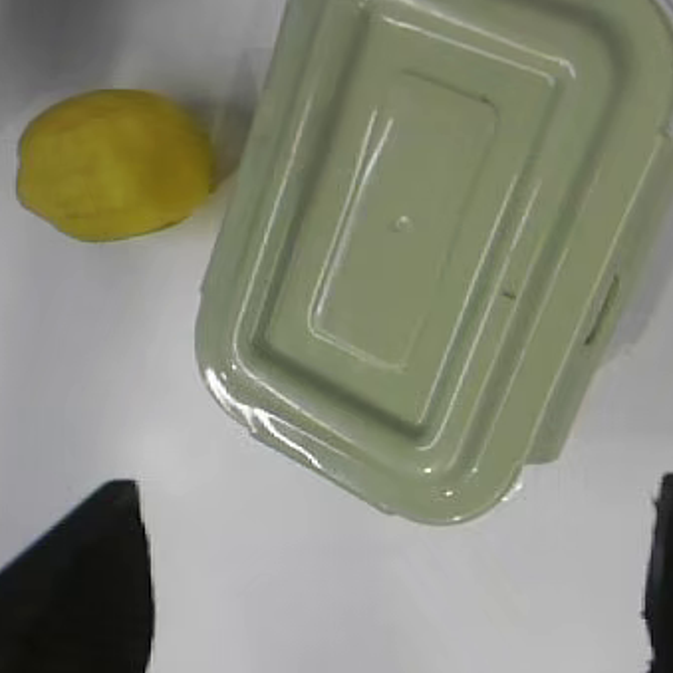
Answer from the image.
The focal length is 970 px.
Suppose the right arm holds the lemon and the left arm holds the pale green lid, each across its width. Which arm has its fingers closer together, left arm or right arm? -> Right arm.
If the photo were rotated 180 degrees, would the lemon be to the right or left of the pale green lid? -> Right.
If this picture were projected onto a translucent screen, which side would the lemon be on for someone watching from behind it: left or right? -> Right.
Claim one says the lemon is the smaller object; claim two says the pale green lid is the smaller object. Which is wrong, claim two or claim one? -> Claim two.
